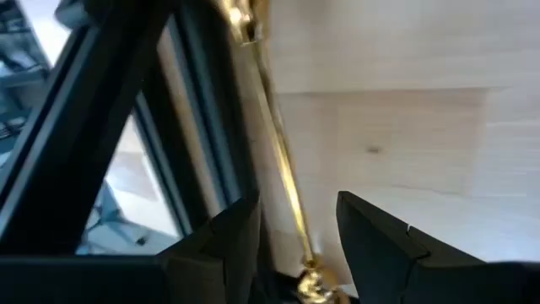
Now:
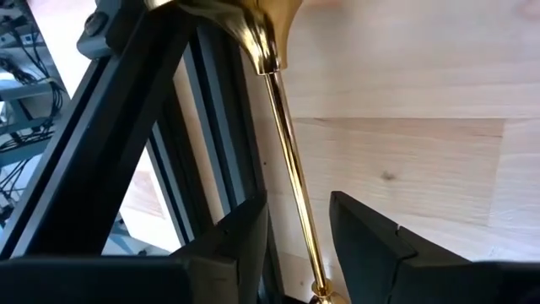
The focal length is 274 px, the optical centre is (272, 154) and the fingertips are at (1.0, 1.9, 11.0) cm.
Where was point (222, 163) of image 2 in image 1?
[211, 143]
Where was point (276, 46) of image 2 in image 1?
[257, 10]
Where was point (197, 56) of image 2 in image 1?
[181, 26]
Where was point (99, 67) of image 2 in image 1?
[78, 39]
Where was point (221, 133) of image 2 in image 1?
[210, 113]
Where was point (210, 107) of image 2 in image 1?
[198, 86]
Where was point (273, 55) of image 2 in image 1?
[254, 20]
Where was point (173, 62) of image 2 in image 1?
[156, 31]
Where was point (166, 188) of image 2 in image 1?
[159, 172]
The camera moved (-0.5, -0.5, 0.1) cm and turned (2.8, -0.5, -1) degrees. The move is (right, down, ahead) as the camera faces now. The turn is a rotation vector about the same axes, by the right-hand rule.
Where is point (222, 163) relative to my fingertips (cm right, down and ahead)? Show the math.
In image 1: (211, 143)
Lens distortion: small
Corrected for the turn = (211, 143) rotated by (-2.8, 0.5, 1) degrees = (214, 155)
Parallax in x = 214 − 222 = -8 px, too small to triangulate
Depth by eye ≈ 15.3 cm
Right of the camera = (x − centre x) × depth / focal length = (222 − 272) × 15.3 / 274 = -2.8 cm
Down from the camera = (y − centre y) × depth / focal length = (163 − 154) × 15.3 / 274 = 0.5 cm
Offset = (right, down, depth) − fingertips = (-2.8, 0.5, 15.3) − (1.0, 1.9, 11.0) = (-3.8, -1.4, 4.3) cm
Between the fingers? no
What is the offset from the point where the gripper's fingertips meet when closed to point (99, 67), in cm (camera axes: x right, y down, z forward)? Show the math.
In image 1: (78, 39)
Lens distortion: small
Corrected for the turn = (78, 39) rotated by (-2.8, 0.5, 1) degrees = (87, 52)
Parallax in y = 52 − 67 = -15 px
Pixels from centre = 52 − 154 = -102 px
Depth = (focal length × move down − pixels from centre × move ahead) / parallax = (274 × (-0.5) − (-102) × 0.1) / (-15) = (-137 − (-10.2)) / (-15) = -126.8 / (-15) = 8.5 cm
Right of the camera = (x − centre x) × depth / focal length = (99 − 272) × 8.5 / 274 = -5.4 cm
Down from the camera = (y − centre y) × depth / focal length = (67 − 154) × 8.5 / 274 = -2.7 cm
Offset = (right, down, depth) − fingertips = (-5.4, -2.7, 8.5) − (1.0, 1.9, 11.0) = (-6.4, -4.6, -2.5) cm
Between the fingers? no
